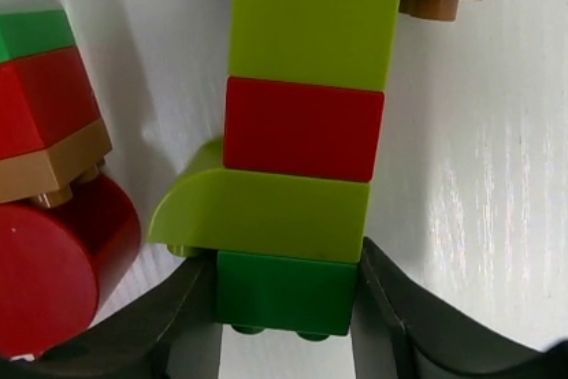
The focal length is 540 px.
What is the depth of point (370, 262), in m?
0.120
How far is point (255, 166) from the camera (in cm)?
11.1
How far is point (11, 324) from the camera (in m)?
0.127
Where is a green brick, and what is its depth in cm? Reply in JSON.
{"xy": [296, 32], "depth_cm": 10.2}
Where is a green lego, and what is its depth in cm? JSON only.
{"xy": [303, 296], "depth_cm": 12.2}
